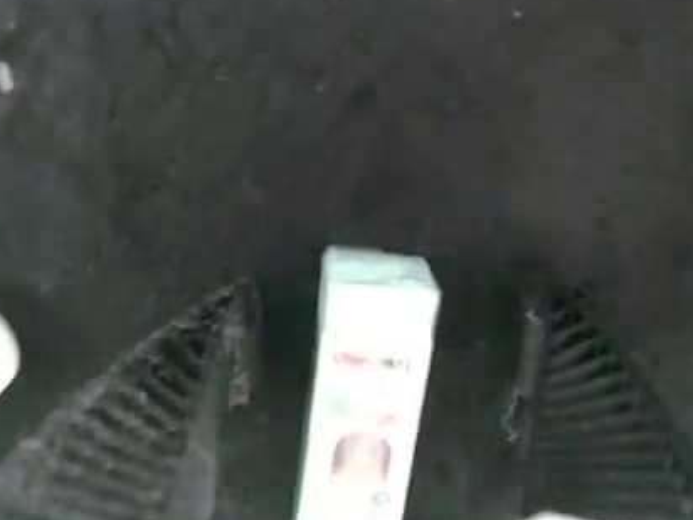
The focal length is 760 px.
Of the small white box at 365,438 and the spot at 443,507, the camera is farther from the spot at 443,507.
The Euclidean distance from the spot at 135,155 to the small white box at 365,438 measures 0.059 metres.
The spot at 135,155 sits 0.121 metres from the camera.
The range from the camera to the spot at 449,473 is 0.150 metres.
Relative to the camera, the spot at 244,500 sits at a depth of 0.151 metres.
